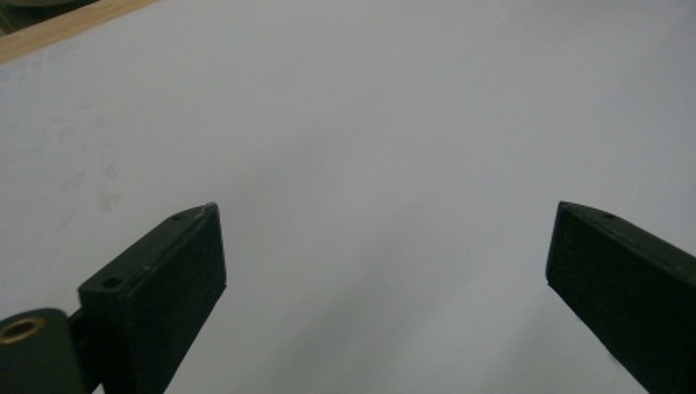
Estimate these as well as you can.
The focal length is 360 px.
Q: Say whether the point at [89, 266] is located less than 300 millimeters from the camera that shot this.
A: Yes
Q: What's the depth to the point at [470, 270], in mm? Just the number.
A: 168
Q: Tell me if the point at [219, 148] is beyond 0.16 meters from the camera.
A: Yes
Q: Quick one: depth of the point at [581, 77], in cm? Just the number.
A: 24.1
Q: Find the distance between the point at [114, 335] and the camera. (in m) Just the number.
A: 0.061
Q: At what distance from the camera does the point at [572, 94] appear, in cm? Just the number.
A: 23.3
